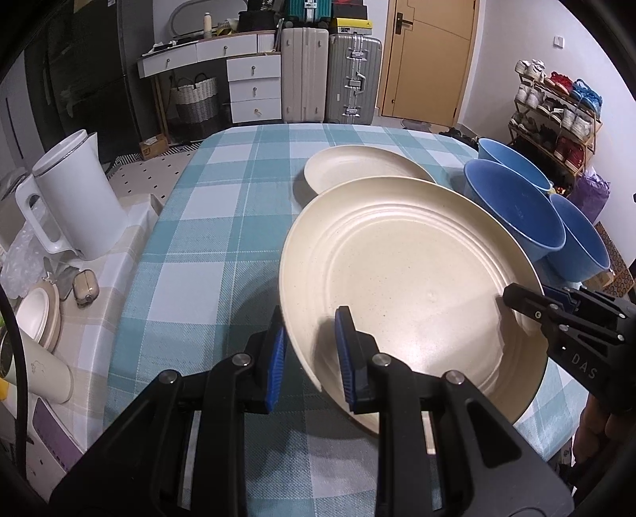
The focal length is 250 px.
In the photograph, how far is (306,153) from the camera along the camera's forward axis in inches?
19.52

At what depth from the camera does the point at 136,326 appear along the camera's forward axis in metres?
0.219

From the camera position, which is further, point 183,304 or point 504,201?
point 504,201

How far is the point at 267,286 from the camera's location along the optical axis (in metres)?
0.271

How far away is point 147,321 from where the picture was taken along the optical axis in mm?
226

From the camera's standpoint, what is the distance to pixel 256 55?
1.431 metres

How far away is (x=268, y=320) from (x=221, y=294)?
0.065 m

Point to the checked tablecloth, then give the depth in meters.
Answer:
(207,222), 0.340 meters

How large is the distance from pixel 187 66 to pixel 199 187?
1900 millimetres

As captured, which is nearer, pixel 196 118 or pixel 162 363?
pixel 162 363

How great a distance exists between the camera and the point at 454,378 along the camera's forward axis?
61mm

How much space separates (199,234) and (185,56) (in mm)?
1922

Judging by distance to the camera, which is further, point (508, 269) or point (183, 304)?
point (183, 304)

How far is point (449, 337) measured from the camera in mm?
157

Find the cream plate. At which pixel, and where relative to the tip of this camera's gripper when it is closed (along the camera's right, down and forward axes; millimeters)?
(405, 278), offset (76, -10, 53)

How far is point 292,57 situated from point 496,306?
2030 mm

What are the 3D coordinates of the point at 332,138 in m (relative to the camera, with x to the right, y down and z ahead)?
(0.054, -0.273, 0.560)

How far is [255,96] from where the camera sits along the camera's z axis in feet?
5.532

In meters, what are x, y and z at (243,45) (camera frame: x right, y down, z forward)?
(-0.511, -1.540, 1.309)
